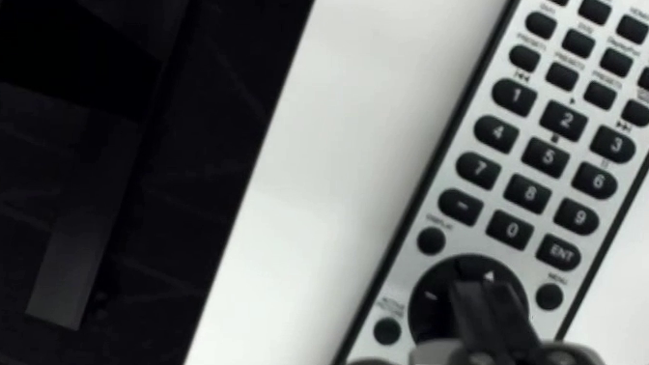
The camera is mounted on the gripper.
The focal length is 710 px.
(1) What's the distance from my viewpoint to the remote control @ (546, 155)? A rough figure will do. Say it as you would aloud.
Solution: Eighteen centimetres
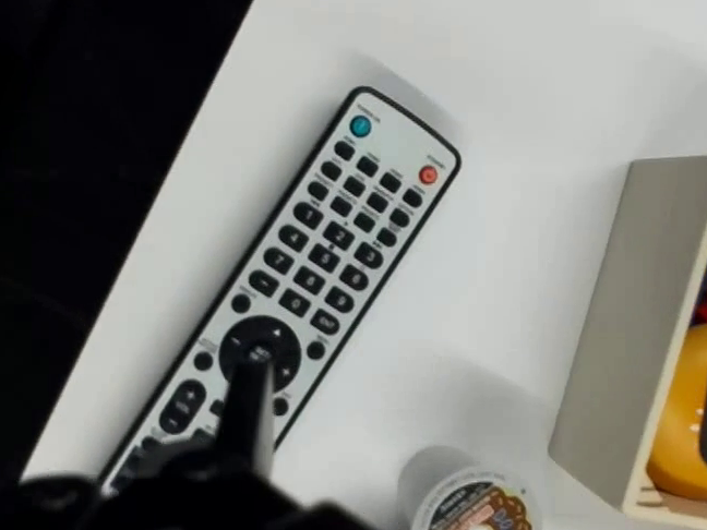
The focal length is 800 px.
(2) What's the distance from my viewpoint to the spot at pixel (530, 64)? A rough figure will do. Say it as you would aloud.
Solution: Thirty-three centimetres
